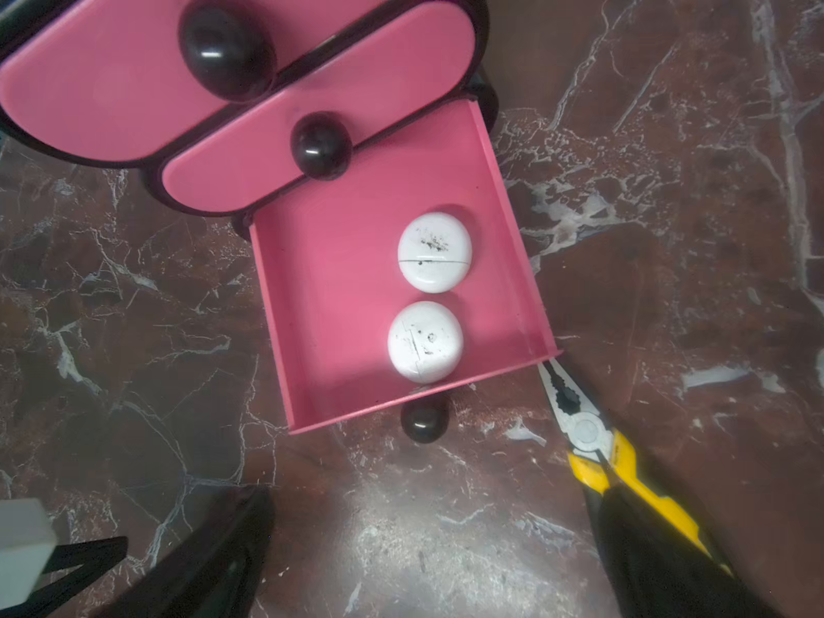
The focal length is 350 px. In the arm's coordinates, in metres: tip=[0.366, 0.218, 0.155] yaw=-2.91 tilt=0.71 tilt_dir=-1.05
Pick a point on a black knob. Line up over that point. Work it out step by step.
Black knob: pixel (319, 136)
Where the gripper would land: (485, 434)
Gap right in the picture ≈ -0.067 m
Gap up in the picture ≈ 0.140 m
Picture right, in the arm's axes = (cos(yaw), sin(yaw)) = (cos(-2.91), sin(-2.91)) = (-0.973, -0.230)
Picture up, in the arm's axes = (-sin(yaw), cos(yaw)) = (0.230, -0.973)
Move = gap right × picture right + gap up × picture up = -0.067 × (-0.973, -0.230) + 0.140 × (0.230, -0.973) = (0.097, -0.121) m
Goal = tip + move = (0.366, 0.218) + (0.097, -0.121) = (0.463, 0.097) m
Distance to move = √(0.097² + (-0.121)²) = 0.155 m
Lined up already (within 0.02 m)? 0.155 ≥ 0.02, so no
